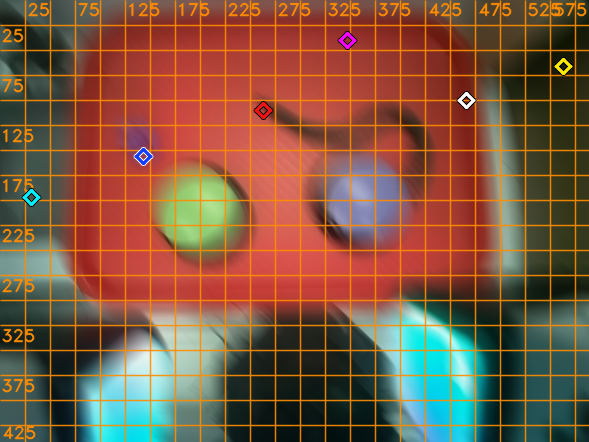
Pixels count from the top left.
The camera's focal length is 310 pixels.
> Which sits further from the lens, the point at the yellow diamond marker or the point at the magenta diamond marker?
The point at the magenta diamond marker
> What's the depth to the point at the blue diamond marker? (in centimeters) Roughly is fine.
Roughly 30 centimetres
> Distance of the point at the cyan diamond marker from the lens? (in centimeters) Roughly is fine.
Roughly 32 centimetres
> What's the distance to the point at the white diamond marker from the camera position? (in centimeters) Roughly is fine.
Roughly 30 centimetres
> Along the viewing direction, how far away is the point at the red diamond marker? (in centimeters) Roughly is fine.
Roughly 30 centimetres
